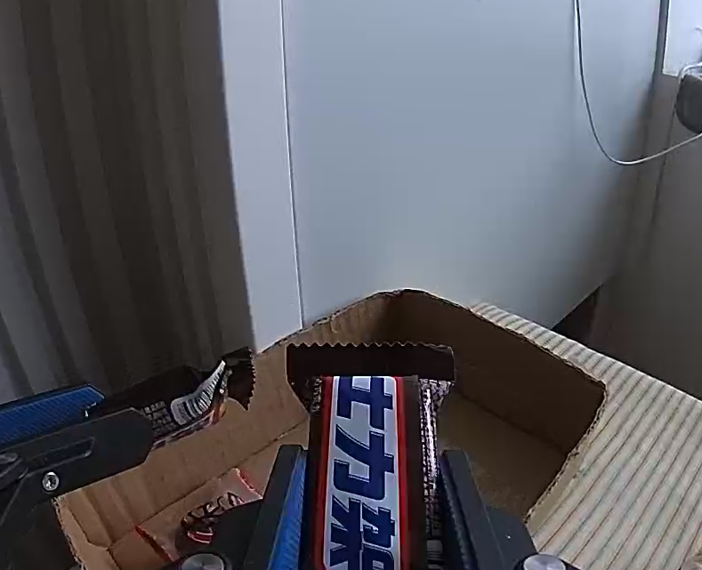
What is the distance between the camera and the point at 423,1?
1.001ft

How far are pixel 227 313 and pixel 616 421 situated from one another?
10.35 inches

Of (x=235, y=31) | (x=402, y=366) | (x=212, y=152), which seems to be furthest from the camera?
(x=212, y=152)

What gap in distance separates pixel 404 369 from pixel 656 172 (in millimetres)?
718

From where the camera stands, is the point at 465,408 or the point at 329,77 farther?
the point at 465,408

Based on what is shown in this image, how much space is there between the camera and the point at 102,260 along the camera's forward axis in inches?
14.09

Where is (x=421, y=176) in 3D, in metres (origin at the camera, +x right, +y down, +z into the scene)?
(0.047, -0.074, 0.367)

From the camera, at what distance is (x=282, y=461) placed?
10.8 centimetres

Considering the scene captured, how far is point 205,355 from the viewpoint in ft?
1.23

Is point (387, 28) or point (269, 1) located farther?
point (387, 28)

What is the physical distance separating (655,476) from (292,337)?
24.2cm

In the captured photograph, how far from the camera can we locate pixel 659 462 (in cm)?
29.7

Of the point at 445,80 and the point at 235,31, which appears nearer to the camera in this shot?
the point at 235,31

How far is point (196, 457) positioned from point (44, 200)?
191 millimetres

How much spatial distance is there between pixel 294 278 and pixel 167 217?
0.317 ft

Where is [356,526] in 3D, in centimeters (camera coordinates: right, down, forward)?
(0.1, 4.5, 9.5)

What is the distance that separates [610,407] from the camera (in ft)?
1.12

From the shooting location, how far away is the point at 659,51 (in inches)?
24.22

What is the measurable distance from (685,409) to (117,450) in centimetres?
36.3

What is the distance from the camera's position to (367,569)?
3.49 inches

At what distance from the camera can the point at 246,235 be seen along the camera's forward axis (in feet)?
0.89

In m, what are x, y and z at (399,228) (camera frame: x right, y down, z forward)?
(0.033, -0.039, 0.371)

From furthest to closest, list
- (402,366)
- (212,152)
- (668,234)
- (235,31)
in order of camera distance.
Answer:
(668,234) → (212,152) → (235,31) → (402,366)
